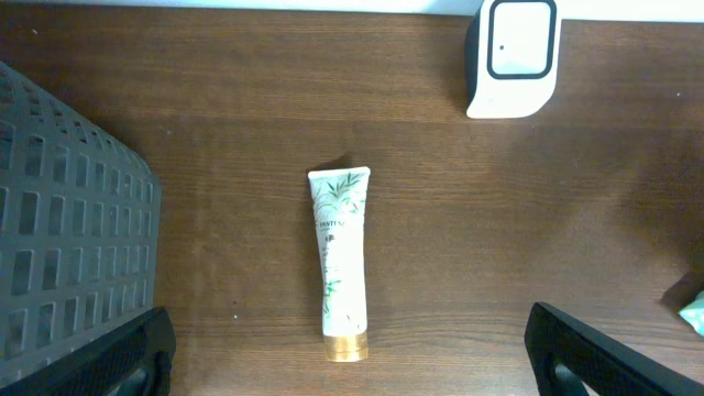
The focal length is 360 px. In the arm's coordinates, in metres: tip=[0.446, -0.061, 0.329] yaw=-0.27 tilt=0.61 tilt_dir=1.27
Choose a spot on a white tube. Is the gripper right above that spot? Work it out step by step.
White tube: pixel (342, 259)
Spot straight below the gripper: (345, 270)
Error right in the image ~ -0.003 m
Error up in the image ~ 0.013 m
Image right, in the arm's axes = (cos(yaw), sin(yaw)) = (cos(-0.27), sin(-0.27)) = (0.964, -0.267)
Image up, in the arm's axes = (-sin(yaw), cos(yaw)) = (0.267, 0.964)
Move = error right * image right + error up * image up = -0.003 * (0.964, -0.267) + 0.013 * (0.267, 0.964) = (0.001, 0.013) m
Goal = tip + move = (0.446, -0.061) + (0.001, 0.013) = (0.447, -0.048) m
Distance to move = sqrt(0.001**2 + 0.013**2) = 0.013 m
Lined up (within 0.02 m)? 0.013 < 0.02, so yes
